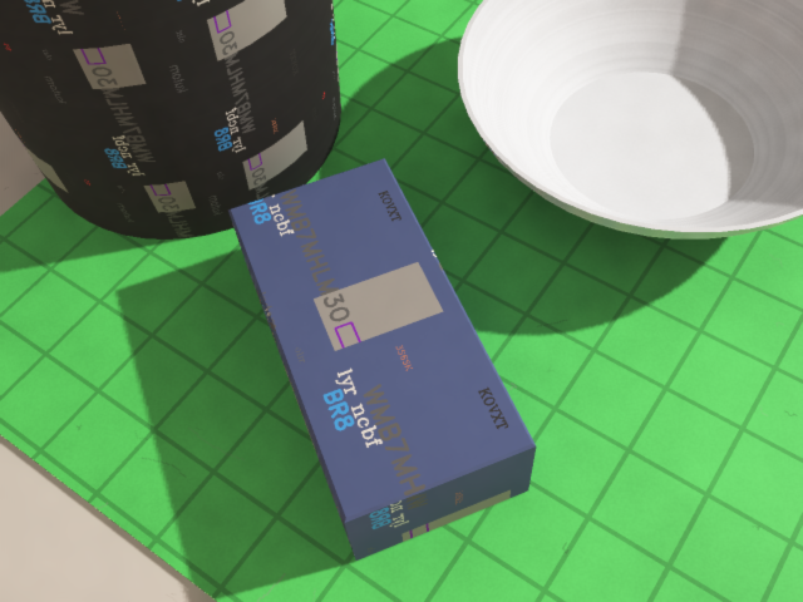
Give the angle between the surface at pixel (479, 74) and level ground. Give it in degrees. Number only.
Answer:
54
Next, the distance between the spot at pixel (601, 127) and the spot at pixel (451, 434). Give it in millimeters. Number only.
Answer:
150
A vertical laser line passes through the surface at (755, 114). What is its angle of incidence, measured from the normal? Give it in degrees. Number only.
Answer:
39
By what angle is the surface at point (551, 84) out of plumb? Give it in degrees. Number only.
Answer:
50
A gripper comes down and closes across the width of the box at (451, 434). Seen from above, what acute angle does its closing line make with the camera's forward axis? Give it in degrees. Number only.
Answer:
68
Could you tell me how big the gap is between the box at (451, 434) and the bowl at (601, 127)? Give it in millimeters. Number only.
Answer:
30
